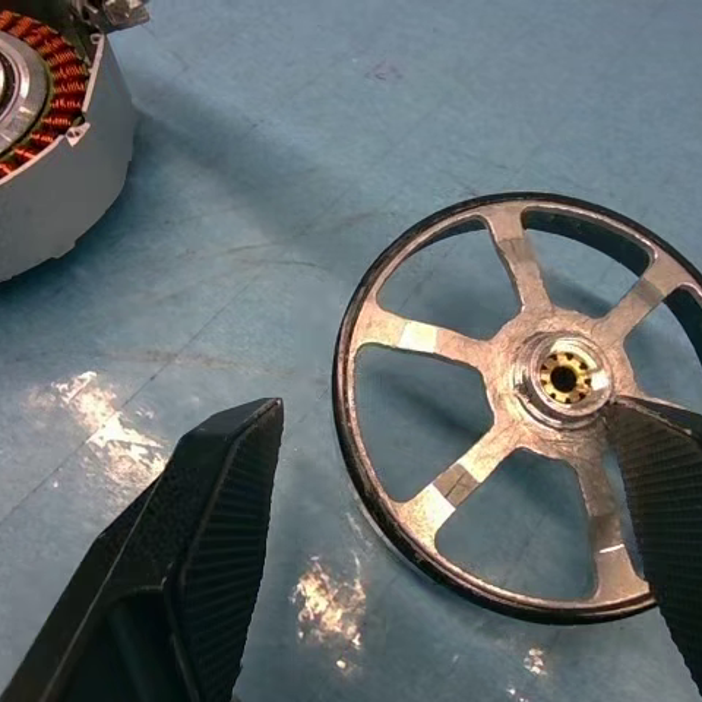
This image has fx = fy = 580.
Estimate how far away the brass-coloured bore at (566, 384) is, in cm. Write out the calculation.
True size ~ 1.1 cm
Endpoints: (566, 353), (566, 404)
Size in the image = 404 - 353 = 51 px
Depth = focal length * true size / size in the image = 580 * 1.1 / 51 = 12.5 cm
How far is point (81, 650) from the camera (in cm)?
5.5
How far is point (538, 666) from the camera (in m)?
0.115
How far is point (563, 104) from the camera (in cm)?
19.3
